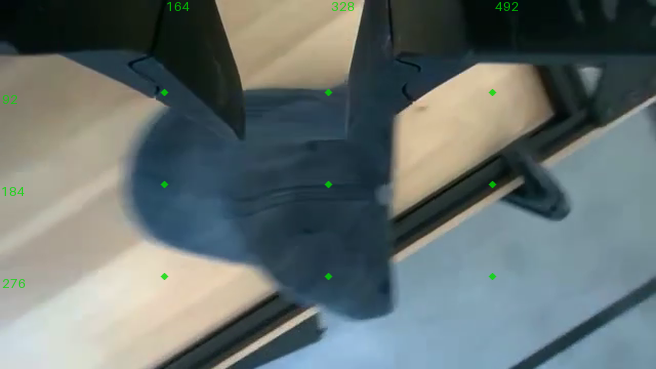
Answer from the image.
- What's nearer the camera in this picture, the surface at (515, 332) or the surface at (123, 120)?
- The surface at (123, 120)
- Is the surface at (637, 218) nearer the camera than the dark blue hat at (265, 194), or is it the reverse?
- The dark blue hat at (265, 194)
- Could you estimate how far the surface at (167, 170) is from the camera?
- Around 22.7 centimeters
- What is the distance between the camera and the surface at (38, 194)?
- Around 25.7 centimeters
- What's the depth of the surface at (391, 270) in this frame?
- Around 24.0 centimeters
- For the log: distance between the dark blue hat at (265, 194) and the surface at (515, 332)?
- Around 152.4 centimeters
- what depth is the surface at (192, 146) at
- Around 22.2 centimeters
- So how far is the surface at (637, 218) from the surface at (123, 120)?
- Around 176.4 centimeters
